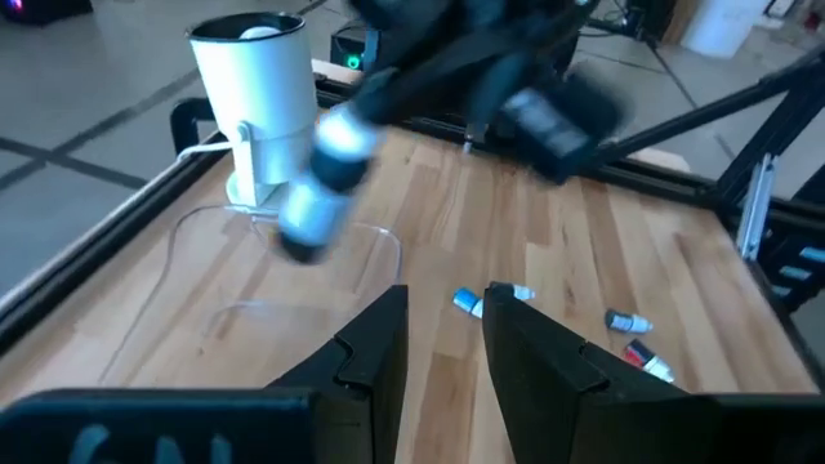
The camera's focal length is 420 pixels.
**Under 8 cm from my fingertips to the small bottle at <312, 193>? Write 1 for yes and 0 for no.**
0

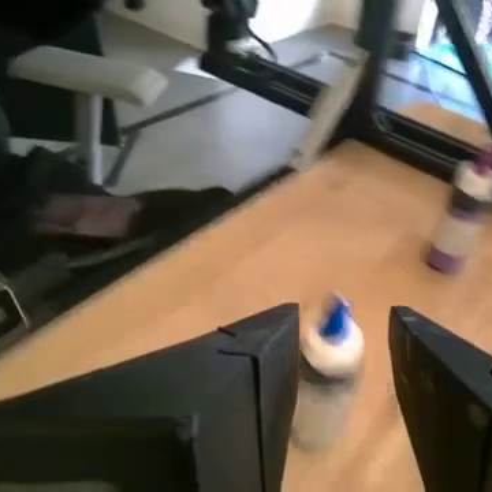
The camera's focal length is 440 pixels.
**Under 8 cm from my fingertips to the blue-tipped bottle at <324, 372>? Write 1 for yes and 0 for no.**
0

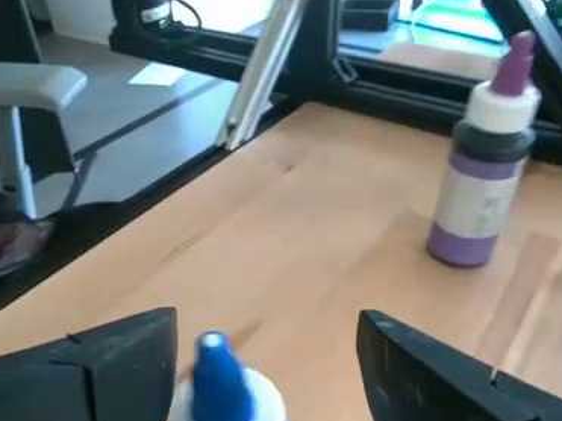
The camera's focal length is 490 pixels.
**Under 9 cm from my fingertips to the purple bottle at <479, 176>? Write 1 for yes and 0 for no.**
0

